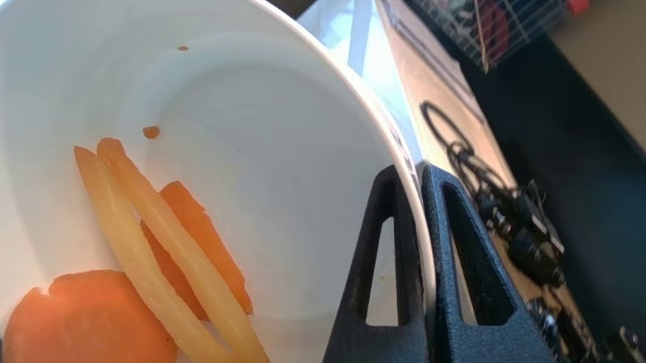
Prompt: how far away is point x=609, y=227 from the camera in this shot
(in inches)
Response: It's about 28.3 in away.

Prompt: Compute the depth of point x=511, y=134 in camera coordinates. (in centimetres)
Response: Maybe 96.6 cm.

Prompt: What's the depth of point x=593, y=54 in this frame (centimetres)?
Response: Its depth is about 89.8 cm.

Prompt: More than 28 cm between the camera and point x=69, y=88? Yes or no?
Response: no

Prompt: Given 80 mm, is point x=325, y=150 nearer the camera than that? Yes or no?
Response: no

